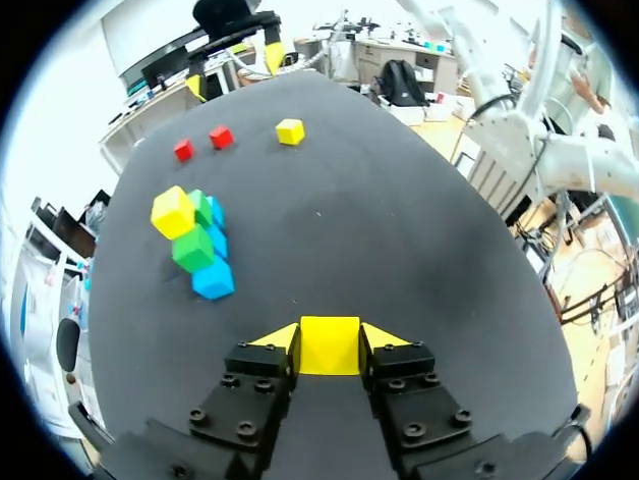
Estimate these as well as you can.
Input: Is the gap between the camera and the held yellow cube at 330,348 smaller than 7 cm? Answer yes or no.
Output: No.
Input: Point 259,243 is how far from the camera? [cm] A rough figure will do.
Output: 23
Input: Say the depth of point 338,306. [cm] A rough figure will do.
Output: 19
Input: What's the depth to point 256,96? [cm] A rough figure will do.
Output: 48
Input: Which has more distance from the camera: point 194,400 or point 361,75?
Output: point 361,75
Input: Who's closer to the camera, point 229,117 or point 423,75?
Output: point 229,117
